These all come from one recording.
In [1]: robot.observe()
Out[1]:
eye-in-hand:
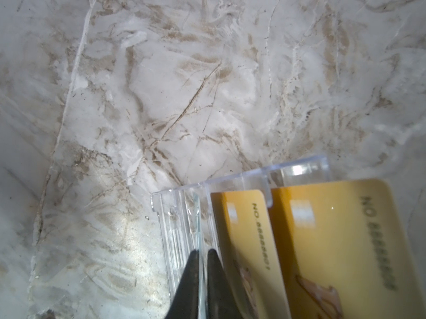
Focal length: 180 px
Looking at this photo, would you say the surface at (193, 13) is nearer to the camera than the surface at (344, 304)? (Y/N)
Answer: N
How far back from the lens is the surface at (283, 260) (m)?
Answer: 0.084 m
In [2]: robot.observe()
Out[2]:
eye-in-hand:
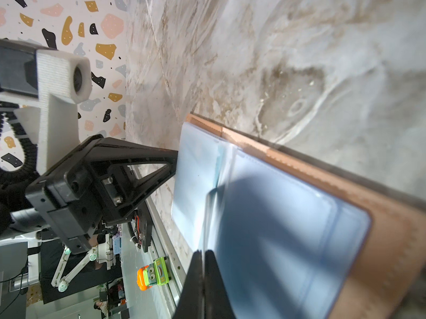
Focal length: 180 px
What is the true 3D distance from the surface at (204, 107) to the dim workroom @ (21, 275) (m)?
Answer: 0.904 m
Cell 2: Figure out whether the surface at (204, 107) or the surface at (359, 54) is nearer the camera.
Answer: the surface at (359, 54)
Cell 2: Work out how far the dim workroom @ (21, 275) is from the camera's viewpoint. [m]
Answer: 0.595 m
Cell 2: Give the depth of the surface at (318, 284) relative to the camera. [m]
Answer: 0.072 m
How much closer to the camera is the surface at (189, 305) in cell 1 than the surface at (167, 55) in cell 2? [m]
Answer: 0.155 m
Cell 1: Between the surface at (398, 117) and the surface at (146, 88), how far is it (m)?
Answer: 0.228 m
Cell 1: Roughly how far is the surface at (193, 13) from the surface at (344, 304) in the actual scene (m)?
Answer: 0.232 m
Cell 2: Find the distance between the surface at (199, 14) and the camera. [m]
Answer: 0.151 m
